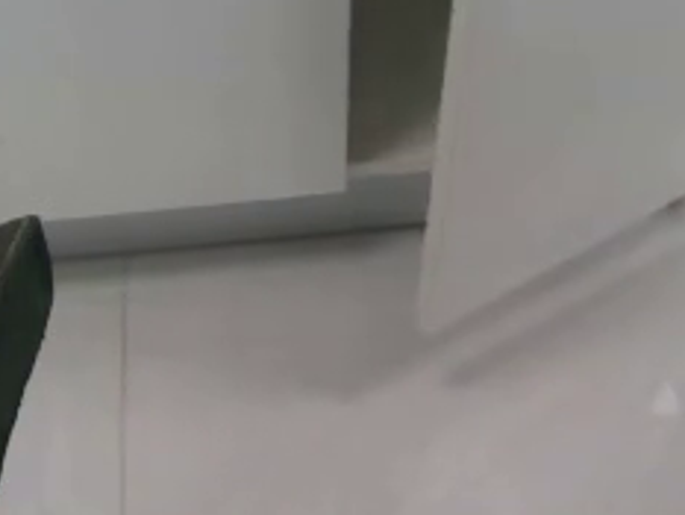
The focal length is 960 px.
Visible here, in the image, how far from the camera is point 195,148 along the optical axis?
0.80m

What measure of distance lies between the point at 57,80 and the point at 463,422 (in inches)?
17.07

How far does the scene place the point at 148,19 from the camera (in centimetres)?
70.1

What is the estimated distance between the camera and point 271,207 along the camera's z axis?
93.1 centimetres

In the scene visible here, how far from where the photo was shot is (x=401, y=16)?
0.99 m

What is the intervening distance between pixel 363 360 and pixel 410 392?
54 millimetres

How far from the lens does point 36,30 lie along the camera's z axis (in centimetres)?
69.4

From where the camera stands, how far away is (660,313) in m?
0.92

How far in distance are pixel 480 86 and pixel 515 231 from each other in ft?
0.60

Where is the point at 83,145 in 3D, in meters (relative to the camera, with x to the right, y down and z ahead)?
(-0.208, -0.089, 0.780)

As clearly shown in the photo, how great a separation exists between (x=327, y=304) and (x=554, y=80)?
0.34 meters

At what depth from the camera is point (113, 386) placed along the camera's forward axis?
2.807 feet

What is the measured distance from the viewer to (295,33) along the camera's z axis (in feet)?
2.39

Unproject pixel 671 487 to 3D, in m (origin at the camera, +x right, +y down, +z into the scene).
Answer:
(0.273, 0.192, 0.805)

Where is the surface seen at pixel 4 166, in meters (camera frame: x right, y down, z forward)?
(-0.274, -0.073, 0.784)

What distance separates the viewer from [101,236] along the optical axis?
927 millimetres

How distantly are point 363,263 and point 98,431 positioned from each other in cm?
29.8

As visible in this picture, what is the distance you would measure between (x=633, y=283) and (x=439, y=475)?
0.29m
